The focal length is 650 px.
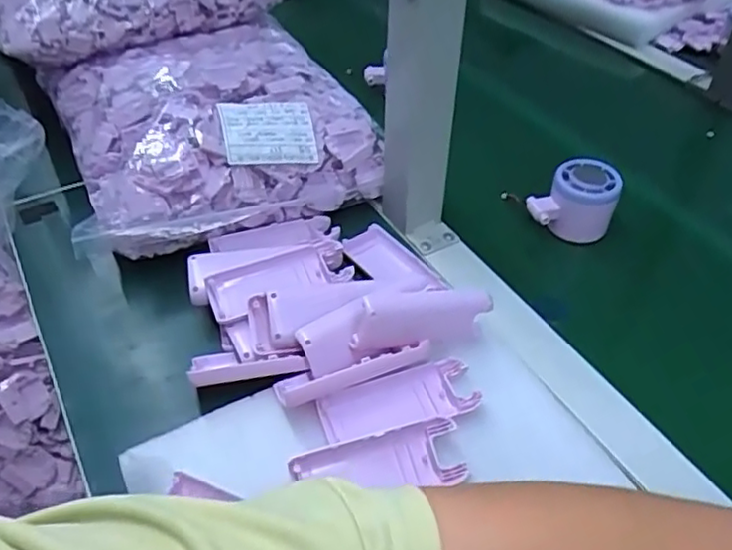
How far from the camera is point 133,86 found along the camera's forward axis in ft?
1.87

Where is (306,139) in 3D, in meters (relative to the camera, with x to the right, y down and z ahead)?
(-0.050, -0.116, 0.554)

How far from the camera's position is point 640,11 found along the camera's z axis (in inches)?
31.82

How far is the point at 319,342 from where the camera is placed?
0.43 metres

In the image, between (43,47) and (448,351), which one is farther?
(43,47)

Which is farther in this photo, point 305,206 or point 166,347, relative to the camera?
point 305,206

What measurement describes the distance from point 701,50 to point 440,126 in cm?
47.8

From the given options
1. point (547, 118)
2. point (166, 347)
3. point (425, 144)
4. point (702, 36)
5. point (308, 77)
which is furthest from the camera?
point (547, 118)

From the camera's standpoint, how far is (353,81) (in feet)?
2.62

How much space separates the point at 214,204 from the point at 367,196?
0.461 feet

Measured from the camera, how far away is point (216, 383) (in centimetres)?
44.1

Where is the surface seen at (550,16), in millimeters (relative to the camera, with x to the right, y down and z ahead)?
(316, -441, 1106)

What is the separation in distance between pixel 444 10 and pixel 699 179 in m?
0.52

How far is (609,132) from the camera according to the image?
1.31 meters

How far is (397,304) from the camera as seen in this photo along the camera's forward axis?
42.6 centimetres

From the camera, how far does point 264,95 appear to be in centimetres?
56.7

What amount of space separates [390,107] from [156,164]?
7.67 inches

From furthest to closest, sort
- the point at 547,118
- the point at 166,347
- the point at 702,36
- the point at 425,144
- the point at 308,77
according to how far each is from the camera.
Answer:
1. the point at 547,118
2. the point at 702,36
3. the point at 308,77
4. the point at 425,144
5. the point at 166,347

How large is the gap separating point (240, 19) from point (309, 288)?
0.35 metres

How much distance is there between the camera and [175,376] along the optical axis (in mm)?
460

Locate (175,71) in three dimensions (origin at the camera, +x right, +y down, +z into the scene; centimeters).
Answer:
(-16.4, -17.4, 55.6)

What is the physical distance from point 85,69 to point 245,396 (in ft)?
1.18

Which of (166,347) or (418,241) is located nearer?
(166,347)
